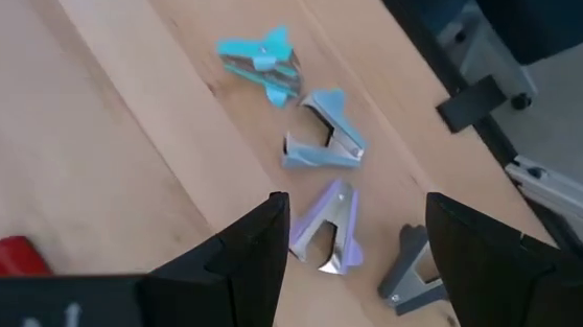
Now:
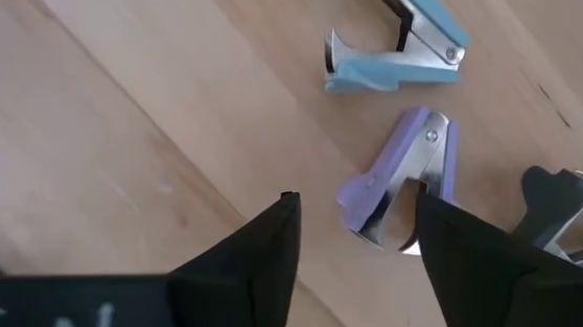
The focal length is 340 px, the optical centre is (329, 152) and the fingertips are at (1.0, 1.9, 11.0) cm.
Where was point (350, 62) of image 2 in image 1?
[297, 149]
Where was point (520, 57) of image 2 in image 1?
[399, 158]
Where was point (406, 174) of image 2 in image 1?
[324, 218]
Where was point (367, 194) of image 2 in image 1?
[300, 228]
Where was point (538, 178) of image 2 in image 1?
[407, 230]
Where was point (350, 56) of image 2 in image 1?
[297, 147]
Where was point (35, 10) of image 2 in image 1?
[114, 99]
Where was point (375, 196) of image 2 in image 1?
[304, 229]
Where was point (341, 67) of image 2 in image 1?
[291, 151]
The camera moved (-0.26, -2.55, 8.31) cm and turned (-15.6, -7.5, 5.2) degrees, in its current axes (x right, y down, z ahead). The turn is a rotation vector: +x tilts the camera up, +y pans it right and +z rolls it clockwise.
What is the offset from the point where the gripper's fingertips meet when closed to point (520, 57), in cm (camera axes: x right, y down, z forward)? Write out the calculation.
Match in image 1: (399, 158)
Lens distortion: small
Corrected for the turn = (399, 158) rotated by (15.6, 7.5, -5.2) degrees = (447, 53)
Parallax in x = 447 − 520 = -73 px
Pixels from centre = 447 − 329 = 118 px
Depth = (focal length × move right − pixels from centre × move ahead) / parallax = (340 × (-0.26) − 118 × 8.31) / (-73) = (-88.4 − 980.58) / (-73) = -1068.98 / (-73) = 14.6 cm
Right of the camera = (x − centre x) × depth / focal length = (520 − 329) × 14.6 / 340 = 8.2 cm
Down from the camera = (y − centre y) × depth / focal length = (57 − 152) × 14.6 / 340 = -4.1 cm
From the fingertips = (right, down, depth) − fingertips = (8.2, -4.1, 14.6) − (1.0, 1.9, 11.0) = (7.2, -6.0, 3.6) cm
Would closing now pinch that exact spot? no
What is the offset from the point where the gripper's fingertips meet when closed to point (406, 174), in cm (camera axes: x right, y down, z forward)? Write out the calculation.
Match in image 1: (324, 218)
Lens distortion: small
Corrected for the turn = (324, 218) rotated by (15.6, 7.5, -5.2) degrees = (370, 123)
Parallax in y = 123 − 174 = -51 px
Pixels from centre = 123 − 152 = -29 px
Depth = (focal length × move down − pixels from centre × move ahead) / parallax = (340 × (-2.55) − (-29) × 8.31) / (-51) = (-867 − (-240.99)) / (-51) = -626.01 / (-51) = 12.3 cm
Right of the camera = (x − centre x) × depth / focal length = (406 − 329) × 12.3 / 340 = 2.8 cm
Down from the camera = (y − centre y) × depth / focal length = (174 − 152) × 12.3 / 340 = 0.8 cm
From the fingertips = (right, down, depth) − fingertips = (2.8, 0.8, 12.3) − (1.0, 1.9, 11.0) = (1.8, -1.1, 1.3) cm
Would closing now pinch that exact spot? no
